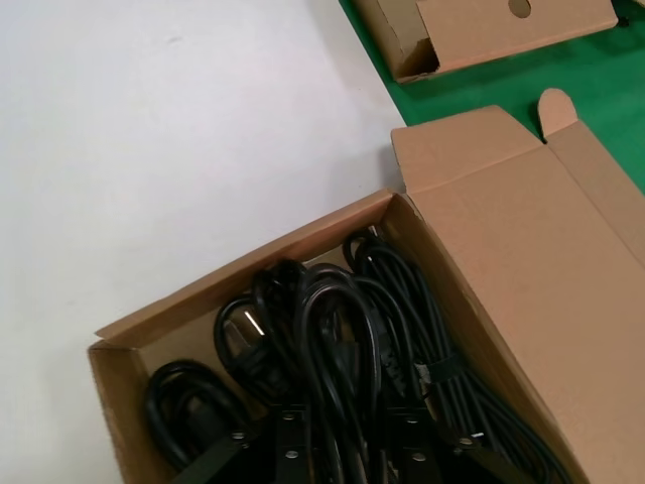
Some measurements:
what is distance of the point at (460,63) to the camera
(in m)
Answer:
about 0.278 m
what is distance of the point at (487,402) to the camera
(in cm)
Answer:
about 22.4 cm
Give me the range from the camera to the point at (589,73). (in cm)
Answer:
about 36.3 cm
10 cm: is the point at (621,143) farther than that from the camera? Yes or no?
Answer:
yes
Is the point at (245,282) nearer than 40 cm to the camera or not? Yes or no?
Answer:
yes
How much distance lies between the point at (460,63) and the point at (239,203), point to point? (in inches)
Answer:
about 7.3 in
